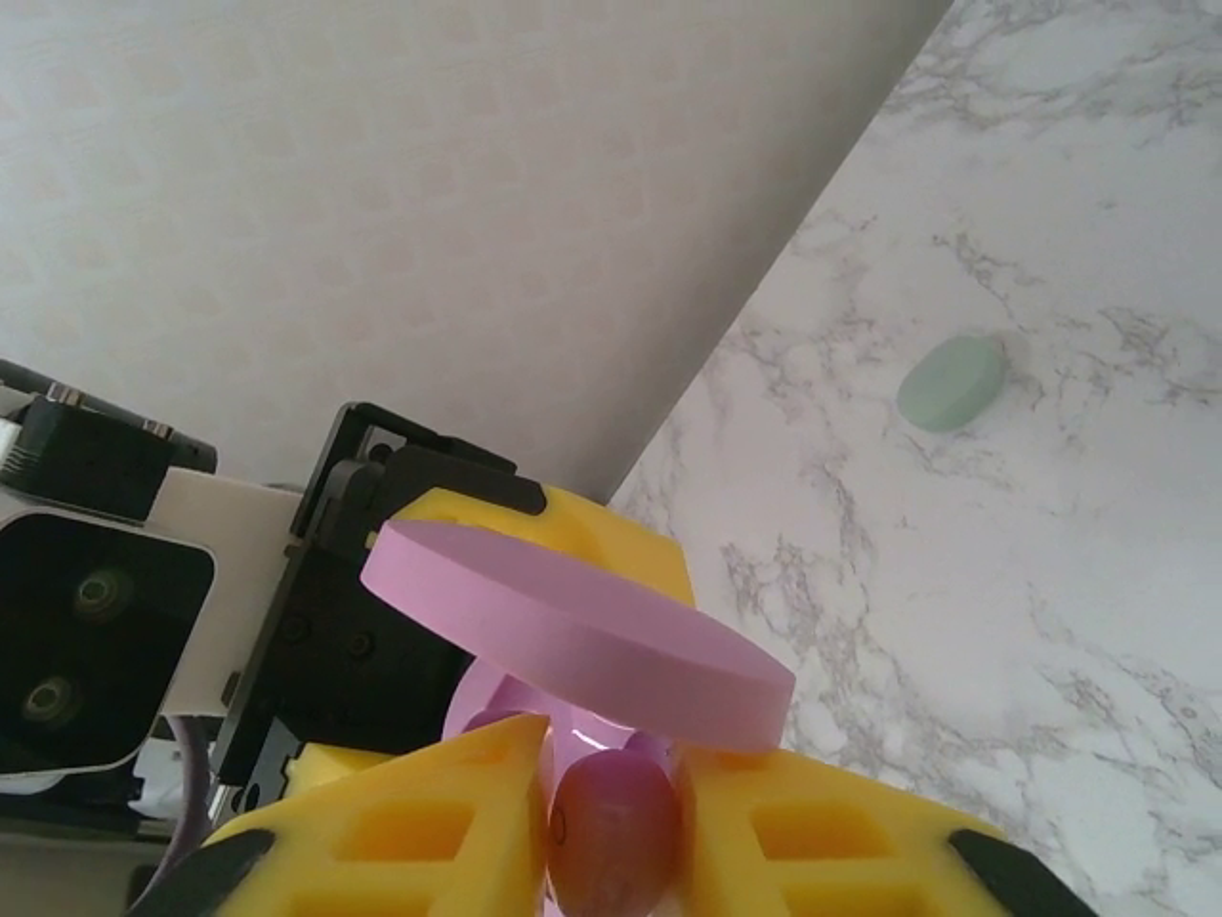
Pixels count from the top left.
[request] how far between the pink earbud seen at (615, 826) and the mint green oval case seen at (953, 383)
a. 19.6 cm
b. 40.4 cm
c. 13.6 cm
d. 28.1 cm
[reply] b
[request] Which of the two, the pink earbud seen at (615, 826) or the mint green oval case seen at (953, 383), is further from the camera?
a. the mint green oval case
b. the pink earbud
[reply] a
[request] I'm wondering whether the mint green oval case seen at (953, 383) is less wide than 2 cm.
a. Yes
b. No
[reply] b
